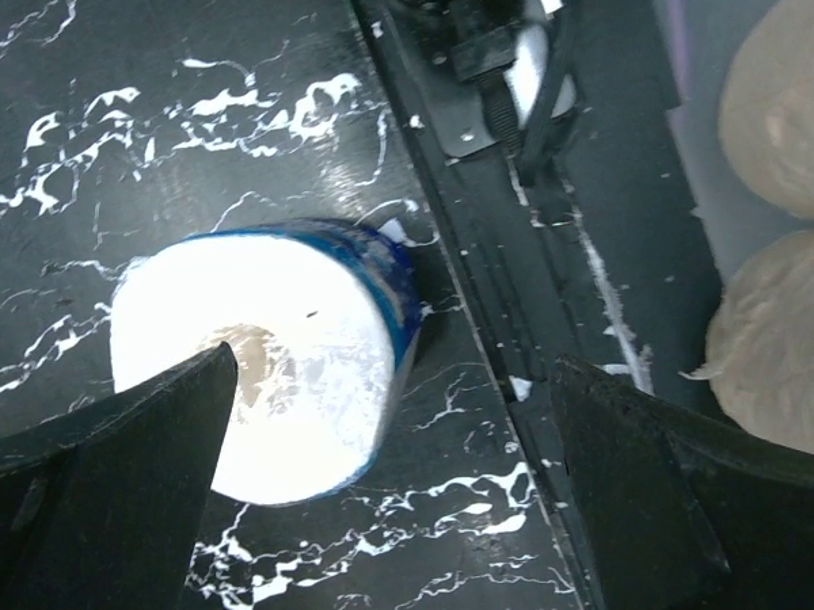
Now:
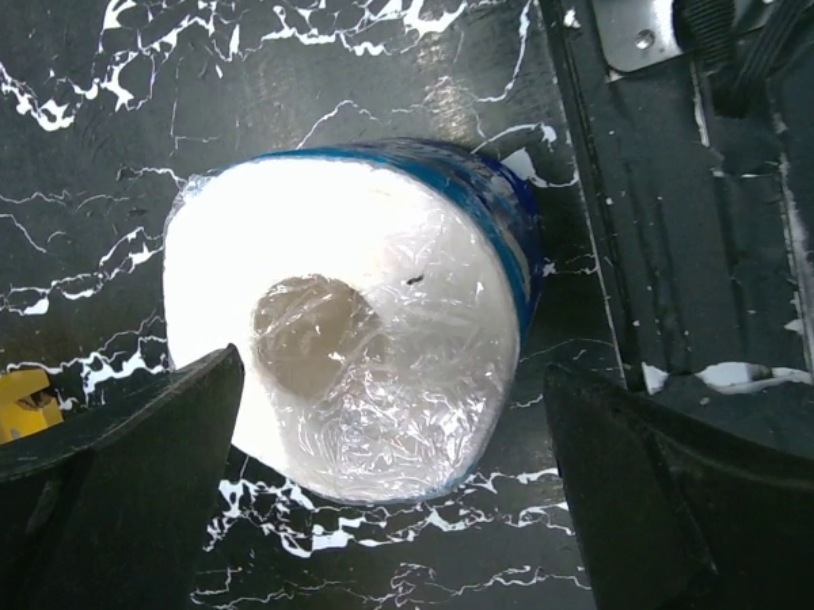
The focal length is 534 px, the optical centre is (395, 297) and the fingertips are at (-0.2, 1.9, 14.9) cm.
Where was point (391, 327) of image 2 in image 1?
[298, 351]
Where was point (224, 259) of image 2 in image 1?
[166, 318]
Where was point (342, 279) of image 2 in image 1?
[256, 324]
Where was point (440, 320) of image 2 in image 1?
[333, 342]
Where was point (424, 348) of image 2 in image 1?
[324, 365]
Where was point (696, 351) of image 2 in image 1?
[548, 361]
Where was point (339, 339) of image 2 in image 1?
[260, 369]
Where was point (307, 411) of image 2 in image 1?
[242, 427]
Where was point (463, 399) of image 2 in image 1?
[357, 399]
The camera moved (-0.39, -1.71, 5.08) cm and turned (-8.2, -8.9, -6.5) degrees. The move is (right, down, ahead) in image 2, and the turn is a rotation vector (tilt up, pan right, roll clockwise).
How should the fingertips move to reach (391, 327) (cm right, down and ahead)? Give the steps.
Same point in image 1: (298, 351)
Lens distortion: small
Corrected for the turn = (298, 351) rotated by (8.2, 8.9, 6.5) degrees = (381, 268)
Disparity in y = 268 − 327 = -59 px
Pixels from centre = 268 − 297 = -29 px
Depth = (focal length × move down − pixels from centre × move ahead) / disparity = (534 × (-1.71) − (-29) × 5.08) / (-59) = (-913.14 − (-147.32)) / (-59) = -765.82 / (-59) = 13.0 cm
Right of the camera = (x − centre x) × depth / focal length = (391 − 395) × 13.0 / 534 = -0.1 cm
Down from the camera = (y − centre y) × depth / focal length = (327 − 297) × 13.0 / 534 = 0.7 cm
Offset = (right, down, depth) − fingertips = (-0.1, 0.7, 13.0) − (-0.2, 1.9, 14.9) = (0.1, -1.2, -1.9) cm
Between the fingers? no
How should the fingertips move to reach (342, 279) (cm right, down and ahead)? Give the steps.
Same point in image 1: (256, 324)
Lens distortion: small
Corrected for the turn = (256, 324) rotated by (8.2, 8.9, 6.5) degrees = (343, 237)
Disparity in y = 237 − 279 = -42 px
Pixels from centre = 237 − 297 = -60 px
Depth = (focal length × move down − pixels from centre × move ahead) / disparity = (534 × (-1.71) − (-60) × 5.08) / (-42) = (-913.14 − (-304.8)) / (-42) = -608.34 / (-42) = 14.5 cm
Right of the camera = (x − centre x) × depth / focal length = (342 − 395) × 14.5 / 534 = -1.4 cm
Down from the camera = (y − centre y) × depth / focal length = (279 − 297) × 14.5 / 534 = -0.5 cm
Offset = (right, down, depth) − fingertips = (-1.4, -0.5, 14.5) − (-0.2, 1.9, 14.9) = (-1.2, -2.4, -0.4) cm
Between the fingers? no
